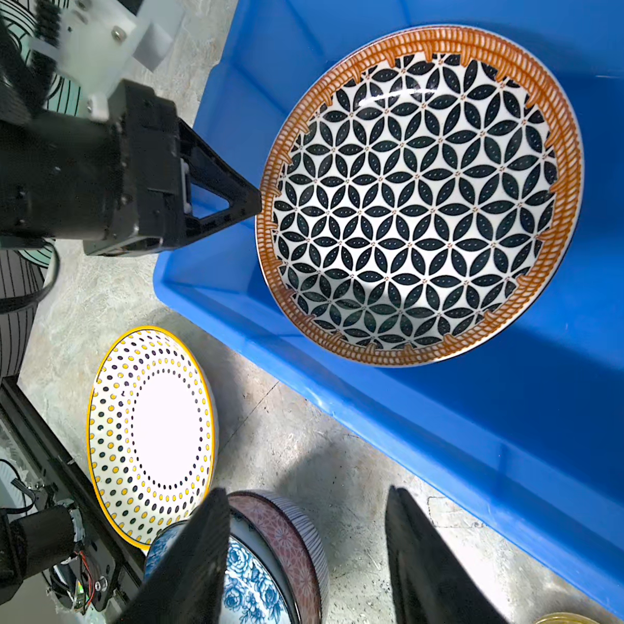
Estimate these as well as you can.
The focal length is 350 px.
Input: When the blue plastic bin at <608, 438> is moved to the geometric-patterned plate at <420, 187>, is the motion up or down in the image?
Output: up
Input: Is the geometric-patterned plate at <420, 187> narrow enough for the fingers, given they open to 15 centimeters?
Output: No
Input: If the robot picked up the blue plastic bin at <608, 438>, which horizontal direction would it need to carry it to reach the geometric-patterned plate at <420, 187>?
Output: left
